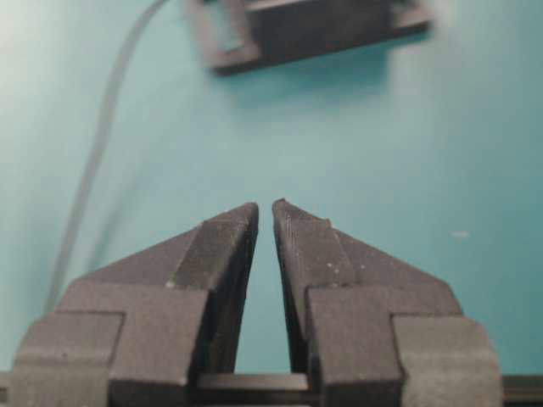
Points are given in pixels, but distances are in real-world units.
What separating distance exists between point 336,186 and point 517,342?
127 millimetres

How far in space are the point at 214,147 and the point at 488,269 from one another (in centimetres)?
17.4

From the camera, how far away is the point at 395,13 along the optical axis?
1.179ft

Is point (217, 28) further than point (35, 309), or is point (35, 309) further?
point (217, 28)

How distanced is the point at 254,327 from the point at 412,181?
0.418ft

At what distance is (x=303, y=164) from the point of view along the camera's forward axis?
33.6 centimetres

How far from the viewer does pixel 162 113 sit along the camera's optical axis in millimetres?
361

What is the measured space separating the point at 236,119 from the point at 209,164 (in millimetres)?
42

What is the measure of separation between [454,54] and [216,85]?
16.2 cm

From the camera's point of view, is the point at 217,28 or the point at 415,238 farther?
the point at 217,28

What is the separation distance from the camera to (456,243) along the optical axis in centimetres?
30.1

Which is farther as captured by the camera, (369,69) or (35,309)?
(369,69)

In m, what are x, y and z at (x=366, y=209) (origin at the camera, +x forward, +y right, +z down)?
(0.315, 0.056, -0.001)

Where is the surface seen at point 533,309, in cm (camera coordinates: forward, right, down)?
(27.9, 13.5, 5.0)

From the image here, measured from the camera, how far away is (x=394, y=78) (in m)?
0.369

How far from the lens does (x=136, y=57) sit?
0.395 m

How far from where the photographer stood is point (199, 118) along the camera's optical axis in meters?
0.359

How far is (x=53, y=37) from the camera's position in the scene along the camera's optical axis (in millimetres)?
403

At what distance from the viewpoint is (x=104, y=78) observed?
14.99 inches

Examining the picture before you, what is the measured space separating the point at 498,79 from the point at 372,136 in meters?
0.092

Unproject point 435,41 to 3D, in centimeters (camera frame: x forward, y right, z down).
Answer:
(37.8, 11.5, -11.7)
